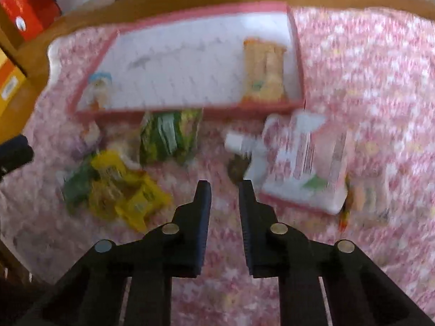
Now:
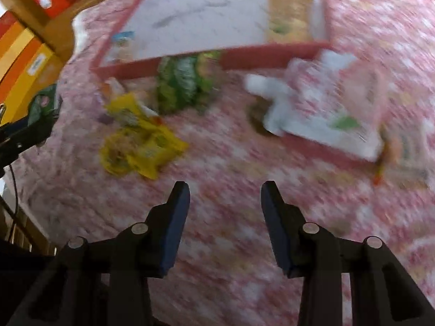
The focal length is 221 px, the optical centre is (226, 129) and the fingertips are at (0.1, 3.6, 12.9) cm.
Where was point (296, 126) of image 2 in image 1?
[272, 188]
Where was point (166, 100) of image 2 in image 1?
[149, 154]
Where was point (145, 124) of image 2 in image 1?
[130, 178]
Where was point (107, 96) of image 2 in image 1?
[87, 140]
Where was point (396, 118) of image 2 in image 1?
[361, 167]
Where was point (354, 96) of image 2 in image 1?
[323, 155]
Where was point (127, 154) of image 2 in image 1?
[114, 204]
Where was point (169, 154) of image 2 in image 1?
[156, 207]
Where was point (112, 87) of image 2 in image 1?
[92, 131]
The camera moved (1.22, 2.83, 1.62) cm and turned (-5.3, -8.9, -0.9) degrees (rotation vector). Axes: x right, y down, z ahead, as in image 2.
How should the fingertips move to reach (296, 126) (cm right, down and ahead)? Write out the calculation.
Same point in image 1: (272, 188)
Lens distortion: small
Without the rotation = (272, 188) rotated by (5.3, 8.9, 0.9) degrees = (307, 170)
Parallax in y = 170 − 126 = 44 px
Pixels from centre = 170 − 129 = 41 px
Depth = (focal length × move down − pixels from centre × move ahead) ÷ parallax = (221 × 2.83 − 41 × 1.62) ÷ 44 = (625.43 − 66.42) ÷ 44 = 559.01 ÷ 44 = 12.7 cm
Right of the camera ≈ 4.2 cm
Down from the camera ≈ -0.2 cm
From the fingertips = (right, down, depth) − fingertips = (4.2, -0.2, 12.7) − (0.1, 3.6, 12.9) = (4.1, -3.8, -0.2) cm
If I closed now, would that point be between the fingertips? no
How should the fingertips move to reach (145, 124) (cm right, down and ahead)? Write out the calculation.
Same point in image 1: (130, 178)
Lens distortion: too large to triangulate
Estimated depth ≈ 17.9 cm
Right of the camera ≈ -6.9 cm
Down from the camera ≈ -0.5 cm
From the fingertips = (right, down, depth) − fingertips = (-6.9, -0.5, 17.9) − (0.1, 3.6, 12.9) = (-7.0, -4.1, 5.0) cm
If I closed now, would that point be between the fingertips? no
